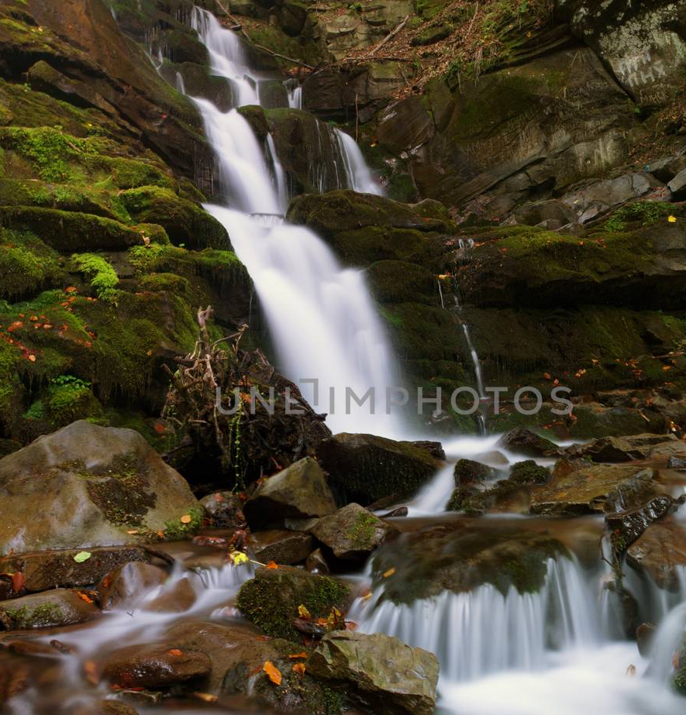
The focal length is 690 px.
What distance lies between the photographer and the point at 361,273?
1191cm

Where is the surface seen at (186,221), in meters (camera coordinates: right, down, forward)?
(-2.30, -2.00, 10.64)

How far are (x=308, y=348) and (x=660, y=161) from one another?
26.6ft

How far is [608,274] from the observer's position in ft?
36.2

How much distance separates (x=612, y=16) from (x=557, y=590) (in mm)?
14558

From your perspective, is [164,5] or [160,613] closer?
[160,613]

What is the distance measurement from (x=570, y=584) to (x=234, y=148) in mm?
13211

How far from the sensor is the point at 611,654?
4327 millimetres

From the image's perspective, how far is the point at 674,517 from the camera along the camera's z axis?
5051 mm

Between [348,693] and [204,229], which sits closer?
[348,693]

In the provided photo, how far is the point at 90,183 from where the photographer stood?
1050 cm

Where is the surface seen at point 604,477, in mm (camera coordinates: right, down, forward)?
(2491, 1148, 6343)

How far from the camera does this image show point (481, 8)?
18645mm

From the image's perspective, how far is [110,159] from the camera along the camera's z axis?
11277mm

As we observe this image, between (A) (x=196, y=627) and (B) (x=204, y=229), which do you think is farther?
(B) (x=204, y=229)

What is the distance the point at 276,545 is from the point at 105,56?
12.6m

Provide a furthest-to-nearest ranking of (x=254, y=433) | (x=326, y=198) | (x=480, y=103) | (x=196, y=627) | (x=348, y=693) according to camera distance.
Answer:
(x=480, y=103) → (x=326, y=198) → (x=254, y=433) → (x=196, y=627) → (x=348, y=693)

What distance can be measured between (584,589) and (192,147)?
12651mm

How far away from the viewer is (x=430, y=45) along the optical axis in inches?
760

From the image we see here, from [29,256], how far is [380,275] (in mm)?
5458

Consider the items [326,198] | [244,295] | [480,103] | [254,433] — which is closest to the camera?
[254,433]

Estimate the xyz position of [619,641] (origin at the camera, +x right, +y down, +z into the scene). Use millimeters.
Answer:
(1855, 1906, 4395)

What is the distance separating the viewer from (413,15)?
2119cm
